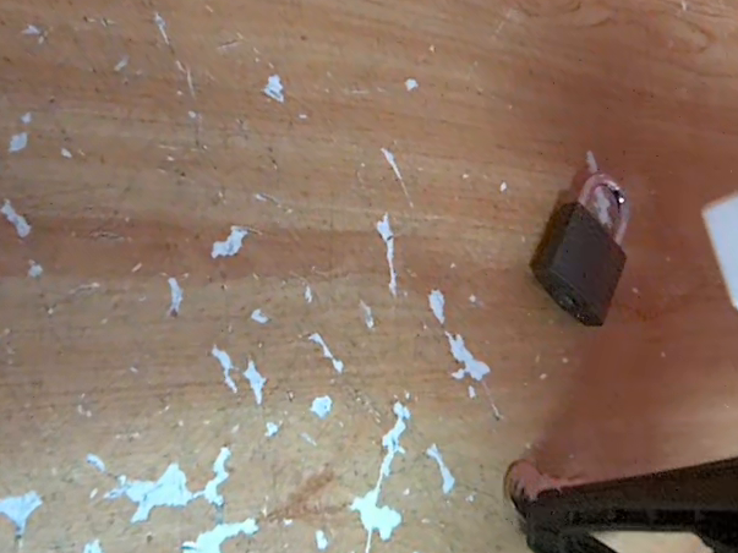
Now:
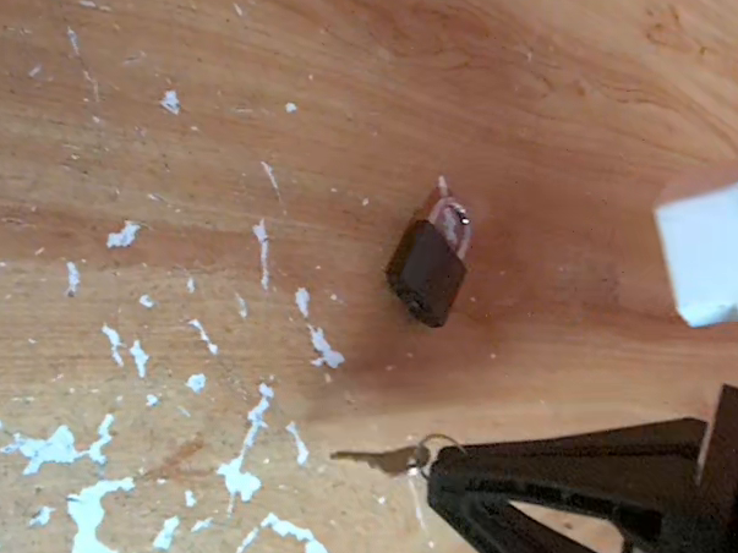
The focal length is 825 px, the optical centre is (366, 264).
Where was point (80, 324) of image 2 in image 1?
[186, 348]
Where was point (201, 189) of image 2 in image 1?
[314, 184]
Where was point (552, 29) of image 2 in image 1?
out of view
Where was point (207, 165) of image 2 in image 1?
[319, 157]
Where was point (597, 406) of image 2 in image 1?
out of view
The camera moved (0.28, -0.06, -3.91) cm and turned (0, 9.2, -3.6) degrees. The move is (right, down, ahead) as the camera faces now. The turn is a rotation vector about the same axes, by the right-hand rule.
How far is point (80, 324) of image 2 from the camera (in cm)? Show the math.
Match in image 1: (186, 348)
Lens distortion: small
With the camera's turn undone = (186, 348) rotated by (0, -9.2, 3.6) degrees = (36, 336)
Disparity in x = 36 - 80 = -44 px
Pixels from centre = 36 - 366 = -330 px
Depth = (focal length * move right - pixels from centre * move ahead) / disparity = (825 * 0.28 - (-330) * (-3.91)) / (-44) = (231 - 1290.3) / (-44) = -1059.3 / (-44) = 24.1 cm
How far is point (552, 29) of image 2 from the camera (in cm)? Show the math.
Match in image 1: out of view, so can't triangulate
Depth ~ 43.1 cm
